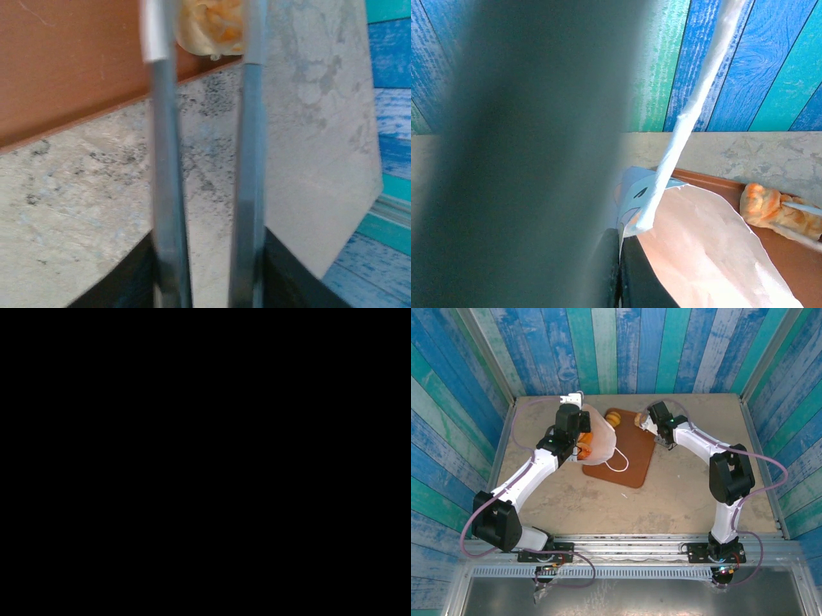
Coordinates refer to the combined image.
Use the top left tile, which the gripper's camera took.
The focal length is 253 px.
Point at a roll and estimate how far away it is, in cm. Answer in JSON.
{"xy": [209, 22], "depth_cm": 14.0}
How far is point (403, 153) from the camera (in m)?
0.407
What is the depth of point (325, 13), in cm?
25.2
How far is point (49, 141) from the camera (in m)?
0.142
